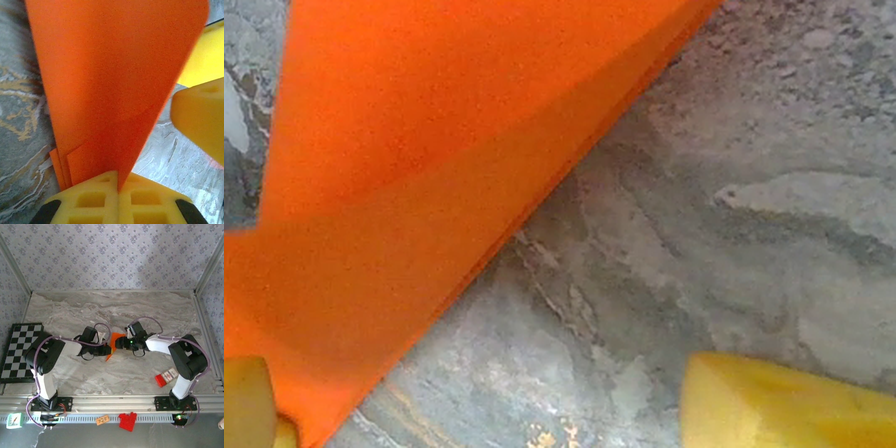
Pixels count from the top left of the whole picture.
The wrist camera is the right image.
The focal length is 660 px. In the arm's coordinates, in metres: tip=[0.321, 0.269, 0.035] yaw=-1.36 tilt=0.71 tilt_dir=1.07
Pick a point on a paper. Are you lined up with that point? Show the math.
Paper: pixel (488, 70)
Spot straight below the gripper: (537, 350)
Offset right in the picture ≈ -0.004 m
Offset up in the picture ≈ 0.046 m
Picture right, in the arm's axes = (cos(yaw), sin(yaw)) = (cos(-1.36), sin(-1.36)) = (0.209, -0.978)
Picture up, in the arm's axes = (-sin(yaw), cos(yaw)) = (0.978, 0.209)
Move = offset right × picture right + offset up × picture up = -0.004 × (0.209, -0.978) + 0.046 × (0.978, 0.209) = (0.044, 0.014) m
Goal = tip + move = (0.321, 0.269) + (0.044, 0.014) = (0.365, 0.283) m
Length of the move = √(0.044² + 0.014²) = 0.046 m
Lined up (within 0.02 m)? 0.046 ≥ 0.02, so no
